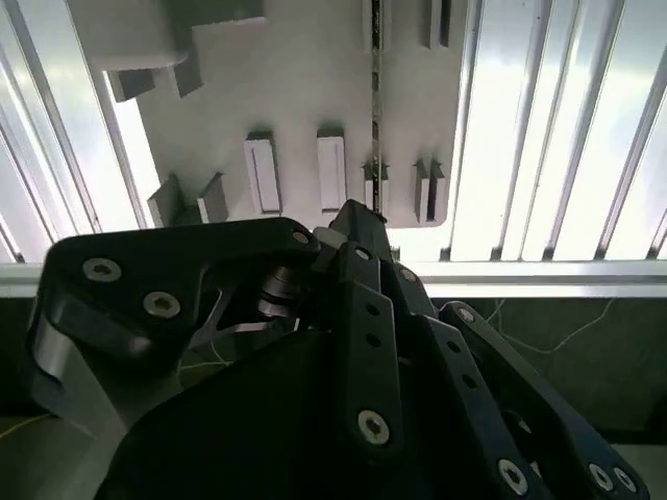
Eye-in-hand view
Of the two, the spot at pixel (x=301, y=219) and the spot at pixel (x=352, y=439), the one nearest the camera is the spot at pixel (x=352, y=439).
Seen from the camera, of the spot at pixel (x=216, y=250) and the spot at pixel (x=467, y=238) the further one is the spot at pixel (x=467, y=238).
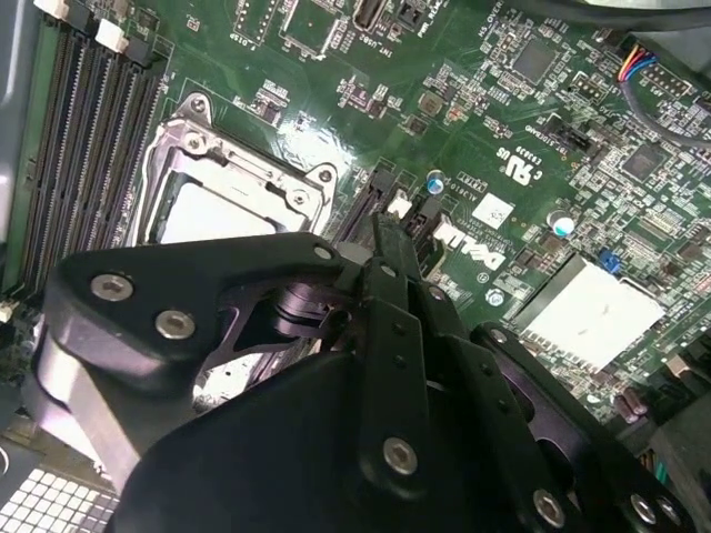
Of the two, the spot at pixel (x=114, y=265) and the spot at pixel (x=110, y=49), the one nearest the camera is the spot at pixel (x=114, y=265).
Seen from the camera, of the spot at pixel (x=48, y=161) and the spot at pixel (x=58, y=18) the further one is the spot at pixel (x=48, y=161).
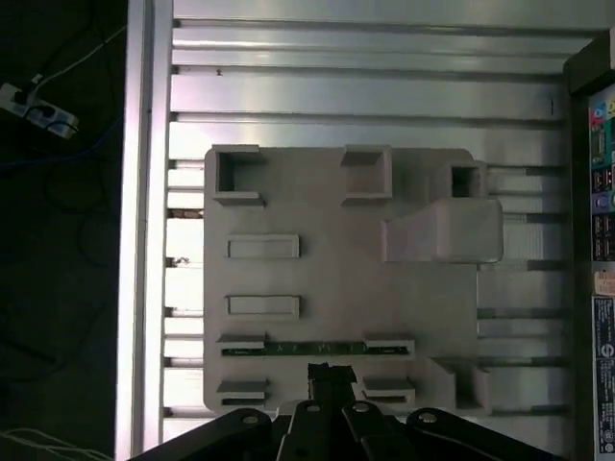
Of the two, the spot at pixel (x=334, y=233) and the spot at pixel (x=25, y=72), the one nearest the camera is the spot at pixel (x=334, y=233).
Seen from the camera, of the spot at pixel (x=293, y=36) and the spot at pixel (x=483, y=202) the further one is the spot at pixel (x=293, y=36).
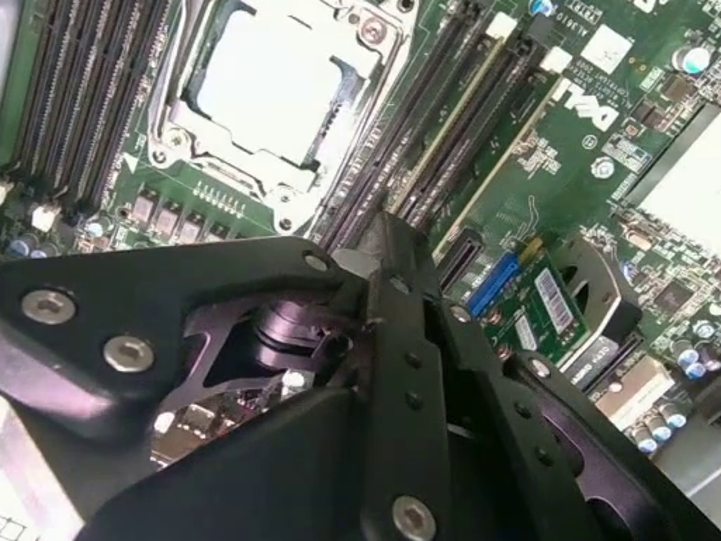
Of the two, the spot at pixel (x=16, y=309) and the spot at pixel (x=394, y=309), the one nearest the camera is the spot at pixel (x=16, y=309).
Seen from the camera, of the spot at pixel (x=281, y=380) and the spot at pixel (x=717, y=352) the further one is the spot at pixel (x=717, y=352).
